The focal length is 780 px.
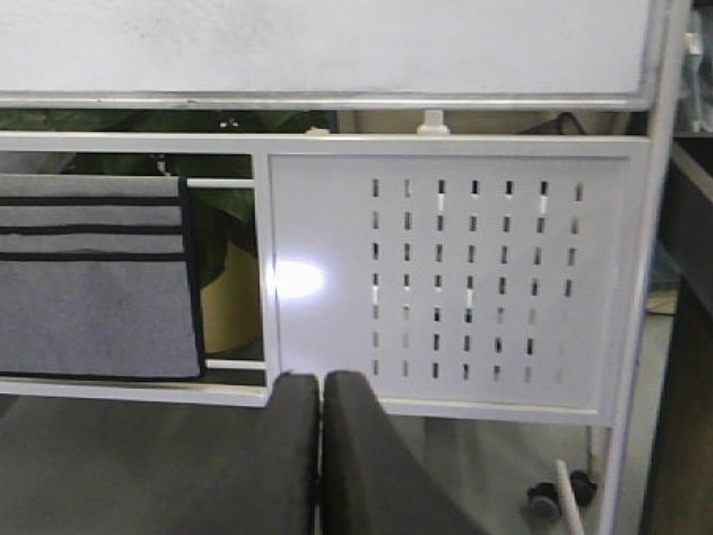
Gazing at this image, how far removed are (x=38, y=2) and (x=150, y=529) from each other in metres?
0.942

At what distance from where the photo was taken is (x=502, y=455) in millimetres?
1581

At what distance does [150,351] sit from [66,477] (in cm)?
64.0

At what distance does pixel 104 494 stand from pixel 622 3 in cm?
123.1

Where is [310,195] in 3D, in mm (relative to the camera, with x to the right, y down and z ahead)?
(-56, -87, 944)

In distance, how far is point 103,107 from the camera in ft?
2.967

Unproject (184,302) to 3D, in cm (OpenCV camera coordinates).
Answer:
(-22.3, 4.6, 100.3)

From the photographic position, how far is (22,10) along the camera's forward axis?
86.5 cm

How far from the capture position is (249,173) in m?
0.993

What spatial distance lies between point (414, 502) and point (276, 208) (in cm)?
88.5

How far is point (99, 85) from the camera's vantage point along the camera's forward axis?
897mm

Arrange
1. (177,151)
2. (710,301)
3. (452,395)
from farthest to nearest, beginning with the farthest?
(452,395), (177,151), (710,301)

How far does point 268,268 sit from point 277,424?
2.908 feet

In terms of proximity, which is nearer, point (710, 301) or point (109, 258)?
point (710, 301)

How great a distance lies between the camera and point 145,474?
153.8cm

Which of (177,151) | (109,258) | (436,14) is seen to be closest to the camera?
(436,14)

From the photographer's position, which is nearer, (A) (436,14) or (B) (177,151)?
(A) (436,14)

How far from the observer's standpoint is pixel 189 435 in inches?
64.79

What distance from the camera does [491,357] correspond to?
40.15 inches

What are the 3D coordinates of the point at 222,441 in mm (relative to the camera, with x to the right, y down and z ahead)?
(-280, 363, 1630)

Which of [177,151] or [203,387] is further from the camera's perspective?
[203,387]

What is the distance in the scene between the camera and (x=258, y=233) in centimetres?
95.4

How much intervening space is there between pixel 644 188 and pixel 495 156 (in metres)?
0.167
